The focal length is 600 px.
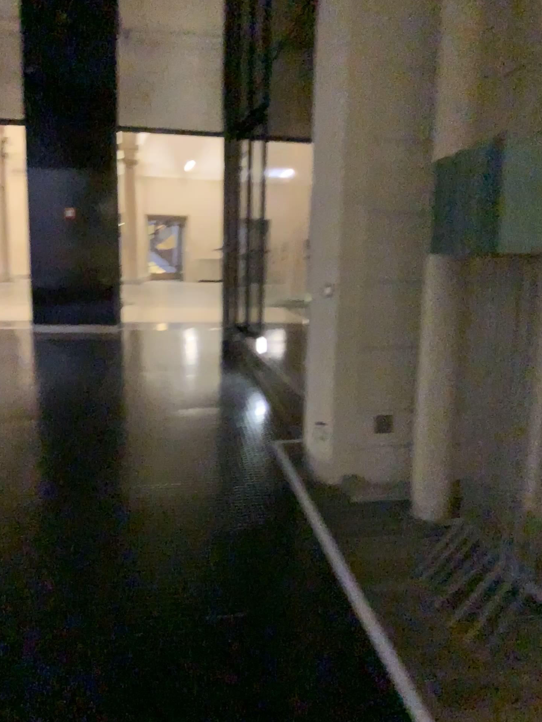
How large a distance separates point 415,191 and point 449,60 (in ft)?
2.86

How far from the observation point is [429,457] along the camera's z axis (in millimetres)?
3113

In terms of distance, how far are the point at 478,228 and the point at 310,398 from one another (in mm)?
1782

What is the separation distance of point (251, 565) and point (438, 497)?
3.83 feet

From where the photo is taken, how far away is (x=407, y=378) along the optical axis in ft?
11.9

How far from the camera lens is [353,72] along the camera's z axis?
3.39 m

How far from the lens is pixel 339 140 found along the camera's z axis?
344 centimetres

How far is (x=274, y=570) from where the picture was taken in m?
2.51

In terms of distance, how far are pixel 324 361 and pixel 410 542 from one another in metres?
1.18

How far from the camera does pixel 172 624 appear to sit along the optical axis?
6.91 feet

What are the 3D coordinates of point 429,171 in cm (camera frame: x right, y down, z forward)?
(83, -99, 314)

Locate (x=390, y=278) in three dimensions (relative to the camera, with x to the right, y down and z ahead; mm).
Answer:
(710, -487, 3583)

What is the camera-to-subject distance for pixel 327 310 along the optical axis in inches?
141

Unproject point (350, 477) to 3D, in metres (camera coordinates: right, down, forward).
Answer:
(0.49, 0.71, 3.72)

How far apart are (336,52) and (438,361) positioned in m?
1.85

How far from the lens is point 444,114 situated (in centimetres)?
345

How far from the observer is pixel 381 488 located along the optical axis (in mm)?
3789

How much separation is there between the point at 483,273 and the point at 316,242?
3.47ft
